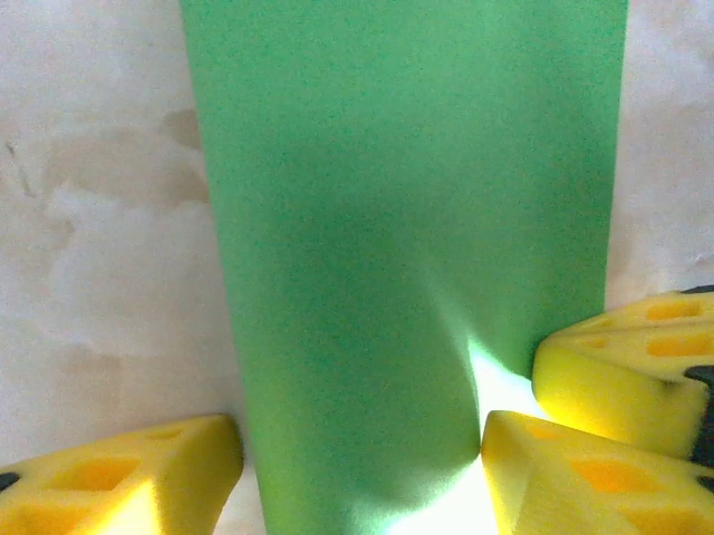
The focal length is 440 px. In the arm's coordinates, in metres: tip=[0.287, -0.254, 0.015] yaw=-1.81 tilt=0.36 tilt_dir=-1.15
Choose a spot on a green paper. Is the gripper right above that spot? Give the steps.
Green paper: pixel (409, 153)
Where the gripper would land: (353, 431)
Offset right in the image ≈ 0.011 m
Offset up in the image ≈ 0.057 m
Image right, in the arm's axes = (cos(yaw), sin(yaw)) = (cos(-1.81), sin(-1.81)) = (-0.237, -0.972)
Image up, in the arm's axes = (-sin(yaw), cos(yaw)) = (0.972, -0.237)
Move = offset right * image right + offset up * image up = 0.011 * (-0.237, -0.972) + 0.057 * (0.972, -0.237) = (0.053, -0.024) m
Target = tip + move = (0.287, -0.254) + (0.053, -0.024) = (0.340, -0.278) m
Distance to move = sqrt(0.053^2 + (-0.024)^2) = 0.058 m
Lined up (within 0.02 m)? 0.058 >= 0.02, so no
